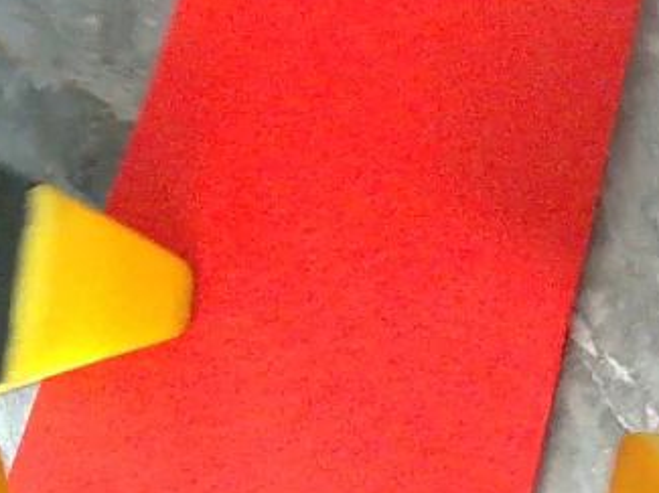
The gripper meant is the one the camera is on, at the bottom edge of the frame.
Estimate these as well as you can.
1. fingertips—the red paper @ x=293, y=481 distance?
61 mm
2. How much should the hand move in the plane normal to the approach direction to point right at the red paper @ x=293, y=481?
left by 3 mm and down by 45 mm
